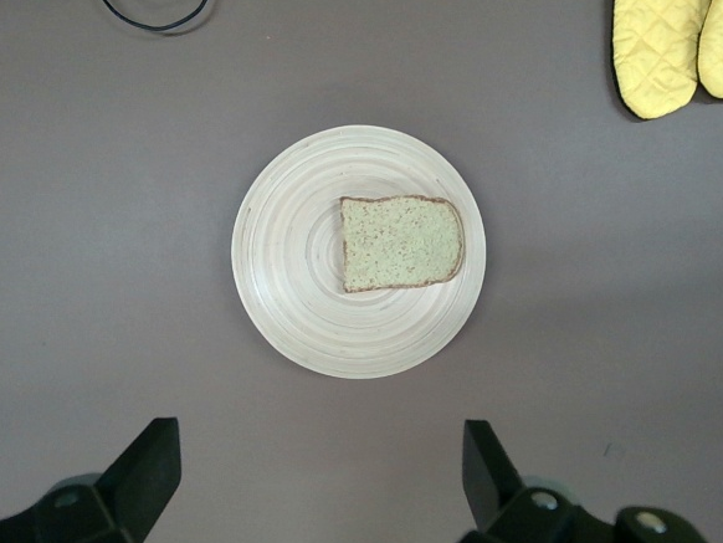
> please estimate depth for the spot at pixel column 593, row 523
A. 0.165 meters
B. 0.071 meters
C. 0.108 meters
C
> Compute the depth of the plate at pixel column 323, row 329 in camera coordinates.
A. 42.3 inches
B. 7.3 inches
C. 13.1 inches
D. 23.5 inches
D
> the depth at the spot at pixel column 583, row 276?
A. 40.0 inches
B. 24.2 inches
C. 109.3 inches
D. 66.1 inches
B
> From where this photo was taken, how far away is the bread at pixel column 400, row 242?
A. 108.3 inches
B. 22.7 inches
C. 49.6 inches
B
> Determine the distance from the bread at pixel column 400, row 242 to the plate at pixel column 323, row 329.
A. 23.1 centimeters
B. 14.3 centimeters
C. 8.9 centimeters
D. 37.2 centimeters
B
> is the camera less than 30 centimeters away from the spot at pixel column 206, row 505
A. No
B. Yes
A
